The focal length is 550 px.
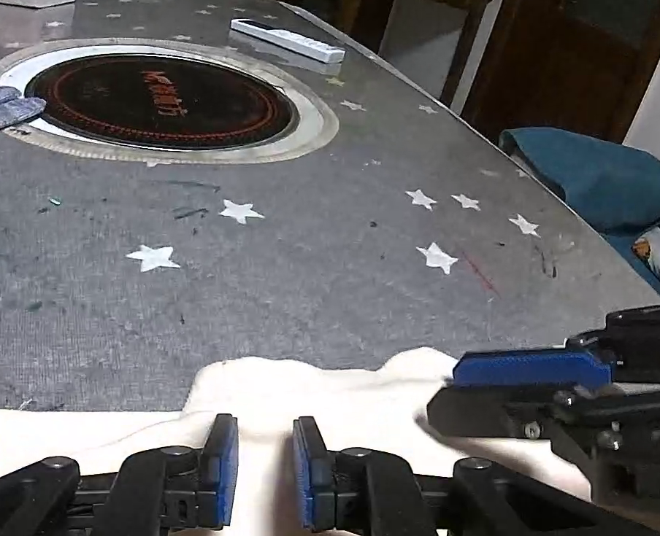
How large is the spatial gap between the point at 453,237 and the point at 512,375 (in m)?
0.19

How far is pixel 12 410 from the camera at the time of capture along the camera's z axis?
0.15 metres

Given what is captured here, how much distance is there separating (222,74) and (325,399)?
422 mm

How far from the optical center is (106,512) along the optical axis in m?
0.07

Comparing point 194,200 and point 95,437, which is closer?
point 95,437

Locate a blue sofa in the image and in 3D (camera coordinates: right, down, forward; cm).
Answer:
[593, 179], at (63.4, -21.6, 118.1)

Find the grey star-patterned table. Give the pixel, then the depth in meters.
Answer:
(189,278), 0.243 meters

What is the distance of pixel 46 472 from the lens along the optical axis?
8.2 centimetres

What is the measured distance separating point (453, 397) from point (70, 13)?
2.248ft

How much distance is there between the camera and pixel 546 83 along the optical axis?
2.26 meters

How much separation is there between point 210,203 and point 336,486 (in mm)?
226

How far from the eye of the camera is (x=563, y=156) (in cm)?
120.4

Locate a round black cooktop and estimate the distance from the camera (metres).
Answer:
(160, 103), 0.419 metres

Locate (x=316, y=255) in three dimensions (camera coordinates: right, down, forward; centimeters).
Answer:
(-0.7, -0.7, 28.9)

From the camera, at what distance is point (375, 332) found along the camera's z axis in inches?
9.88

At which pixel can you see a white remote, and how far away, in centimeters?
[288,38], 64.4 centimeters

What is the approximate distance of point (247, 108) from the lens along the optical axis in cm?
45.1

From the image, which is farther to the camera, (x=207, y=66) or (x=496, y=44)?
(x=496, y=44)

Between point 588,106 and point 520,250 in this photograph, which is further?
point 588,106

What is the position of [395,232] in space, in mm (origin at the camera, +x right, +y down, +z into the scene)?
(41, -22, 335)

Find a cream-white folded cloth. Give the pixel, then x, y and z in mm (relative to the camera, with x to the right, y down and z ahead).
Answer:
[116, 429], at (-65, 50, 153)

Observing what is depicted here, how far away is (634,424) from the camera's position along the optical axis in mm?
123
